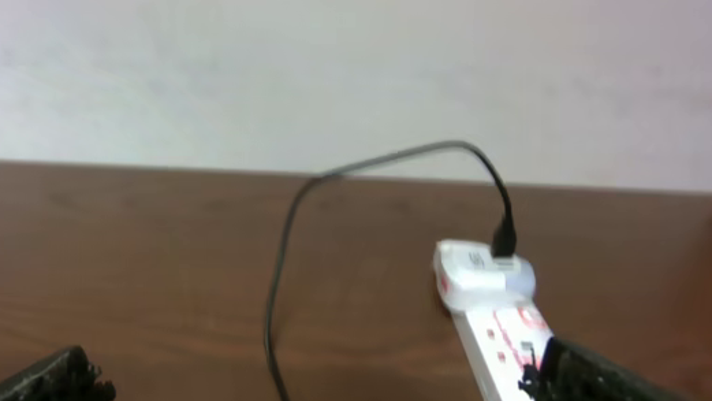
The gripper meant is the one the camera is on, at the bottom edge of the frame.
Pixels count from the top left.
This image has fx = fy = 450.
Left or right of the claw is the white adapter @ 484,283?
Right.

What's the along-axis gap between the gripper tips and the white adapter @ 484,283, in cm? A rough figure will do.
21 centimeters.

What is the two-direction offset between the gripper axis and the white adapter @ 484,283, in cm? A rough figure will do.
Right by 13 centimeters, then down by 11 centimeters.

